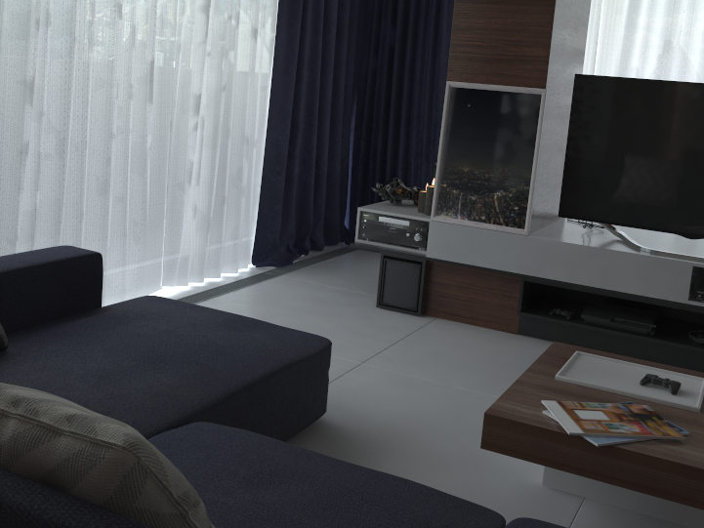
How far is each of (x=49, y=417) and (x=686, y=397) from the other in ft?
6.41

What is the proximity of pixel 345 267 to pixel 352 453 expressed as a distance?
8.74 feet

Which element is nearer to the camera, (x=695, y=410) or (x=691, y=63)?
(x=695, y=410)

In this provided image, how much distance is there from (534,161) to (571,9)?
0.84m

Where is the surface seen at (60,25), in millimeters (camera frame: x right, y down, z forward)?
(-1210, -985, 3484)

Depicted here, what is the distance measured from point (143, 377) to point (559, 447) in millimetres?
1123

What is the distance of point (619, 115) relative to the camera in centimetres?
406

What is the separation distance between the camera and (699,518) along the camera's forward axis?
8.29 feet

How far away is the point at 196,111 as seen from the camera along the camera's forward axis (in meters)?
4.33

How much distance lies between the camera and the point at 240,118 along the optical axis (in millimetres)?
4786

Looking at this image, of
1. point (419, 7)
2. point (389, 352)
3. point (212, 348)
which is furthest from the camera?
point (419, 7)

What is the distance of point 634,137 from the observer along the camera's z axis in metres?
4.05

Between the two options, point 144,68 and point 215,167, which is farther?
point 215,167

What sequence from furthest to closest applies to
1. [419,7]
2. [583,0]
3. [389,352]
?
[419,7] > [583,0] > [389,352]

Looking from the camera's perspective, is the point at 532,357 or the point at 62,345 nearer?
the point at 62,345

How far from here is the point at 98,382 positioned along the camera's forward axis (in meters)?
2.31

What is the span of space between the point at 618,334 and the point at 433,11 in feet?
8.74

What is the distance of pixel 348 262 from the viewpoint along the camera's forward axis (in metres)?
5.60

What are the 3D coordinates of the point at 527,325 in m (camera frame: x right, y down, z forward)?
(0.86, 0.30, 4.27)

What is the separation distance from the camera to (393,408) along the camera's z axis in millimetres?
3224

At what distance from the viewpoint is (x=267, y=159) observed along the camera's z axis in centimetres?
510

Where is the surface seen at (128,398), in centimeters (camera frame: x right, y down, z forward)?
(-57, 34, 224)

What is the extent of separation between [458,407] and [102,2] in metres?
2.28
